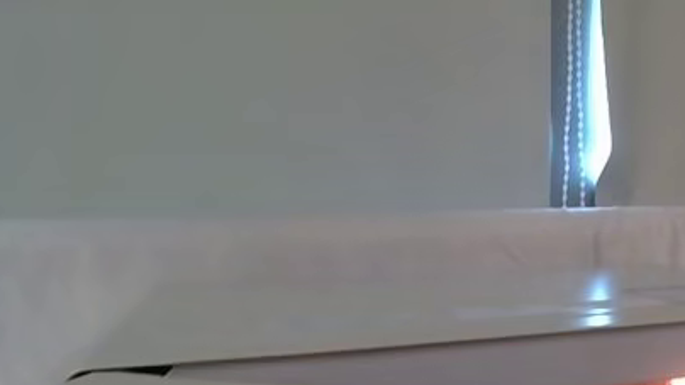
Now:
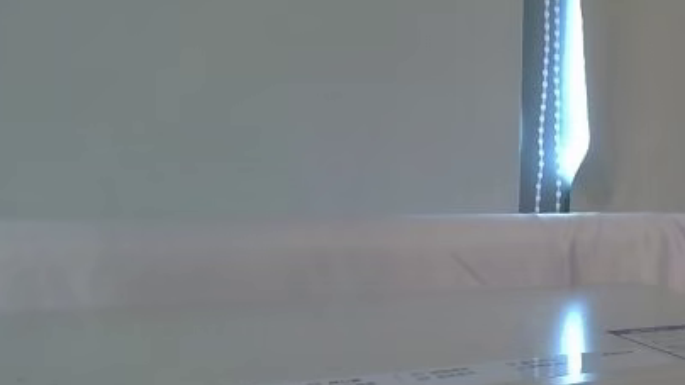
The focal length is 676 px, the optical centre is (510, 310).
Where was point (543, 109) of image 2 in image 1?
[567, 120]
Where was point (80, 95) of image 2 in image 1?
[184, 118]
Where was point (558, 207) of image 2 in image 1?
[583, 204]
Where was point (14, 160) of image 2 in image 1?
[133, 173]
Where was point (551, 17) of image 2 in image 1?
[574, 40]
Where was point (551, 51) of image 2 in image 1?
[574, 69]
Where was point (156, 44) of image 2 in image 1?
[245, 74]
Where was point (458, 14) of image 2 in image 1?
[494, 39]
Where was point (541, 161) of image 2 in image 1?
[567, 166]
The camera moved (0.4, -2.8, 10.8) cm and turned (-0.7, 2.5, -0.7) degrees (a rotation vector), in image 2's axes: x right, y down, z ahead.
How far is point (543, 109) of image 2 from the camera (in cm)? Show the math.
Same point in image 1: (567, 120)
Lens distortion: small
Corrected for the turn = (567, 120) rotated by (0.7, -2.5, 0.7) degrees = (540, 112)
Disparity in x = 540 - 543 = -3 px, too small to triangulate
Depth ~ 78.2 cm
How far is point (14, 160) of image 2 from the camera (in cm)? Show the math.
Same point in image 1: (133, 173)
Lens distortion: too large to triangulate
Depth ~ 58.7 cm
